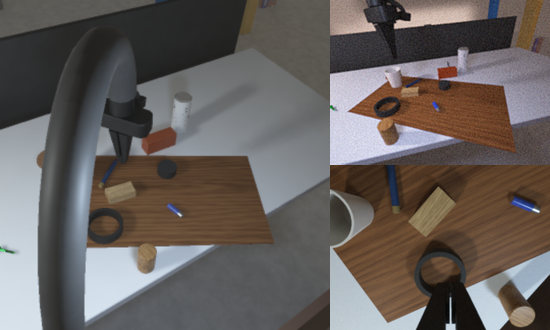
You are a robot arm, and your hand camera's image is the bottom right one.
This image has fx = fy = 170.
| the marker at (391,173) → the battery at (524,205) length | 22.0 centimeters |
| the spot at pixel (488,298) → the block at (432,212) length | 20.8 centimeters |
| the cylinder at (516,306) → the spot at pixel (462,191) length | 20.9 centimeters |
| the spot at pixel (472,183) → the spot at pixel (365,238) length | 21.2 centimeters |
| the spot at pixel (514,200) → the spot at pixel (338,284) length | 36.2 centimeters |
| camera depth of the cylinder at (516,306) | 26.6 centimeters |
